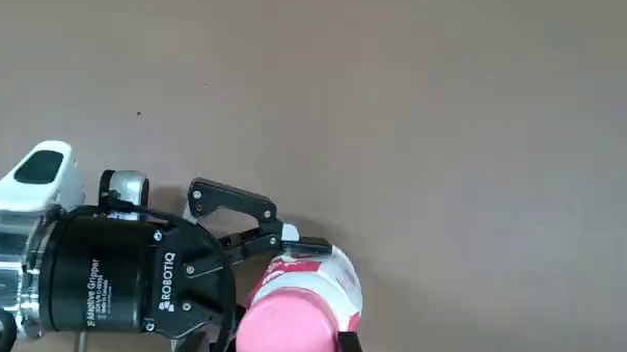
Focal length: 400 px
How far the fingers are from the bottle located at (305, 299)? roughly 2.2 cm
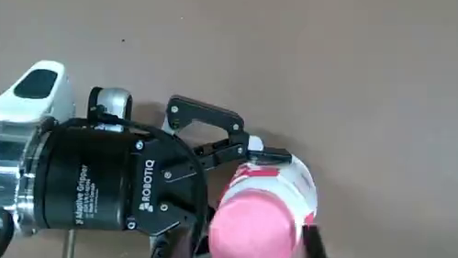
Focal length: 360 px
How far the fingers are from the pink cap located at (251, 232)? roughly 1.1 cm
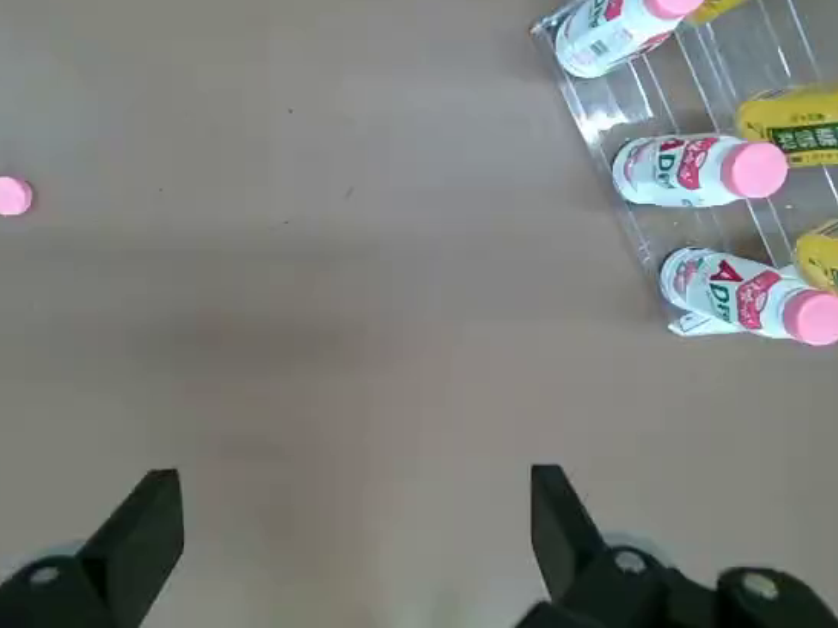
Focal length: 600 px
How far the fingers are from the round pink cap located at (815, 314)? roughly 41.4 cm
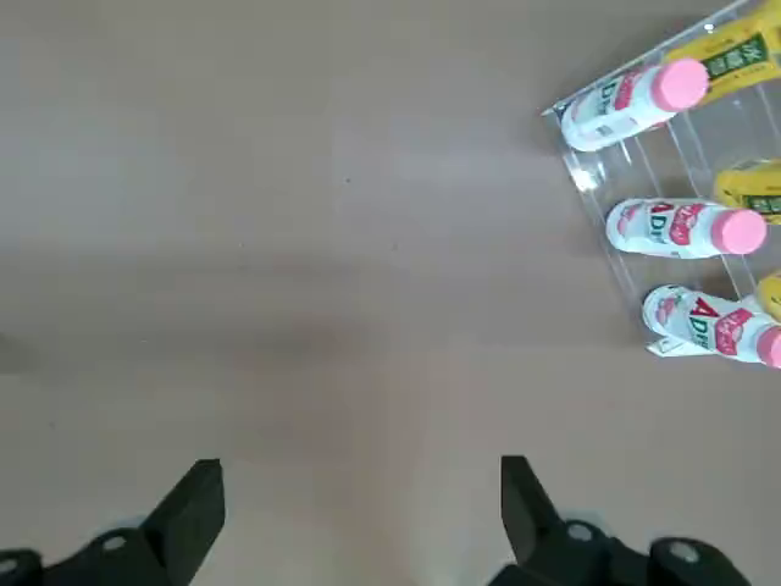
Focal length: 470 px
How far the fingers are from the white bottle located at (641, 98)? roughly 41.5 cm
